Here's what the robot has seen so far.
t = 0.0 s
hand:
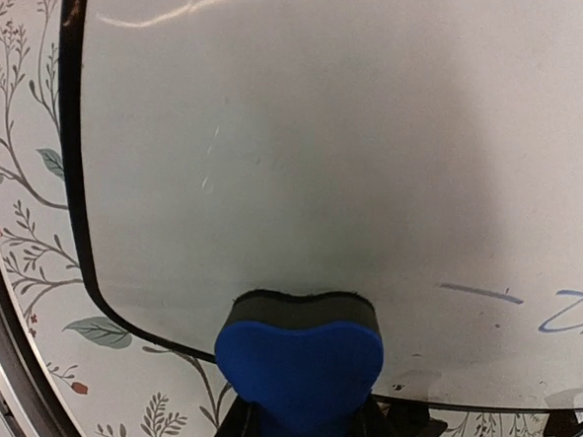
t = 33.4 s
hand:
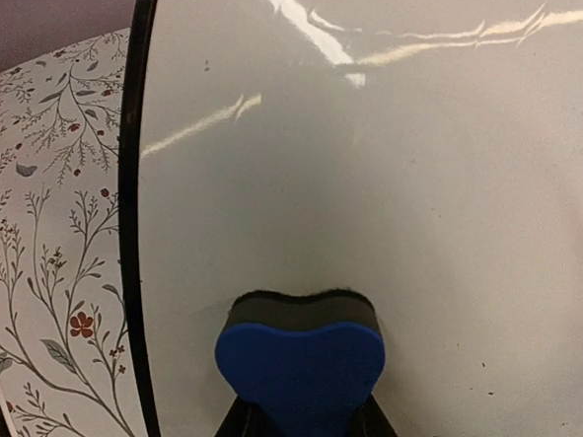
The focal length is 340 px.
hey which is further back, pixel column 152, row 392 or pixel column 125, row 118 pixel column 152, row 392
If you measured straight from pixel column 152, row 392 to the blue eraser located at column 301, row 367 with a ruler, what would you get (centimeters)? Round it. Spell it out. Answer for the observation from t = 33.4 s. six centimetres
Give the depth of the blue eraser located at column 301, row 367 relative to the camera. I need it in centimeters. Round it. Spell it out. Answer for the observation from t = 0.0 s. seven centimetres
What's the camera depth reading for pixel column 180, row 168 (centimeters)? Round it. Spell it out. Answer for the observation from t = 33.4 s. eight centimetres
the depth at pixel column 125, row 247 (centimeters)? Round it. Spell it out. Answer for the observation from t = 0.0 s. eight centimetres
